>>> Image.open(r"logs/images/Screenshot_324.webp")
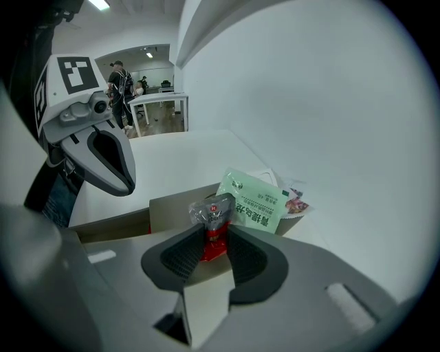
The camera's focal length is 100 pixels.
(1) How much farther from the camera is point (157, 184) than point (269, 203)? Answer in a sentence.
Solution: Depth difference is 11.3 centimetres.
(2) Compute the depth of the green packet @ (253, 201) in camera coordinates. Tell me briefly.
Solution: About 12.4 centimetres from the camera.
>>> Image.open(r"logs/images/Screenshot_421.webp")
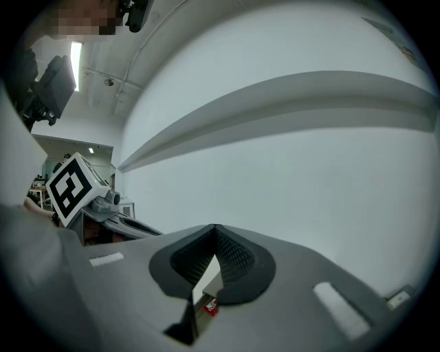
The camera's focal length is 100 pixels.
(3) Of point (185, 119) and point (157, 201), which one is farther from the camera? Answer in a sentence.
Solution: Point (157, 201) is deeper.
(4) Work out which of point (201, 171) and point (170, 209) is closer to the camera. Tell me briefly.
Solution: point (201, 171)
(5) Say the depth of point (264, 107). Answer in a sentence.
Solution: It's about 45.9 centimetres away.
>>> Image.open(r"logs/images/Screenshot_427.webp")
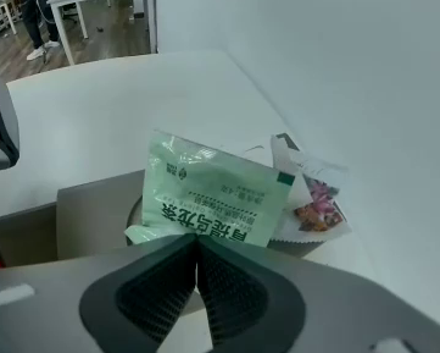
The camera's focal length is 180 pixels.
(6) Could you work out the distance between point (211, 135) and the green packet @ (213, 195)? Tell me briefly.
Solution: Around 17.0 centimetres, point to point.
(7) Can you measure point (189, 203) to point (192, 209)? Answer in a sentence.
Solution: It's about 0.4 centimetres.
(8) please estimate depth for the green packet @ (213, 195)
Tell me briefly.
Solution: Approximately 11.9 centimetres.
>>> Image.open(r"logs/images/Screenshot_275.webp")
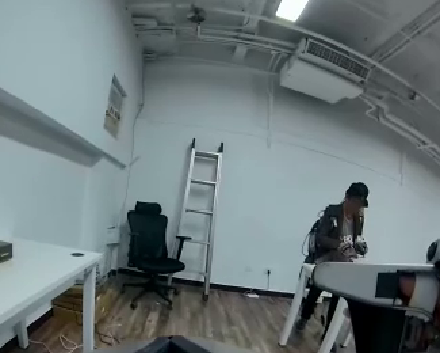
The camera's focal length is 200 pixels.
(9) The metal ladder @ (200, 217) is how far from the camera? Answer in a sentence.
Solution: The camera is 263.2 centimetres from the metal ladder @ (200, 217).
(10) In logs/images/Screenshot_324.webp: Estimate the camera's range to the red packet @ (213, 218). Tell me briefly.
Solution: Approximately 11.1 centimetres.
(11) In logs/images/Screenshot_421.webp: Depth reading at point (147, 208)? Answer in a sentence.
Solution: Point (147, 208) sits about 113.2 centimetres away.
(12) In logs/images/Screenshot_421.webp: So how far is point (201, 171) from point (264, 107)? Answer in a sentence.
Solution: That's roughly 51.5 centimetres.
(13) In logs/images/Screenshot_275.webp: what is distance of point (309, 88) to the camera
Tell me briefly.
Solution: Close to 293.1 centimetres.
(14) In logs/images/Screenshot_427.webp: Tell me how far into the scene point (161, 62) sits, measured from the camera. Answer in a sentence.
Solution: I'd estimate 34.8 centimetres.
